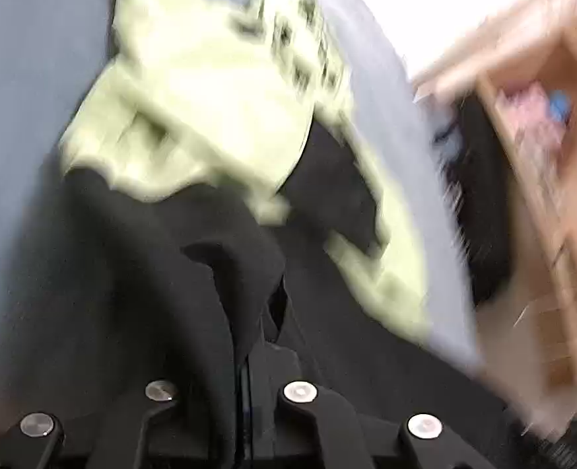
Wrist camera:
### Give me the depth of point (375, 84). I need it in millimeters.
Approx. 1031 mm

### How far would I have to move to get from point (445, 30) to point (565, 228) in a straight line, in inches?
Approx. 39.3 in

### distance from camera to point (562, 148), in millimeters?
Approx. 1542 mm

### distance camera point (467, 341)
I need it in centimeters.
Approx. 96.7 cm

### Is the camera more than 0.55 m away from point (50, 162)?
No

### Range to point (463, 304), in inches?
Approx. 40.8 in

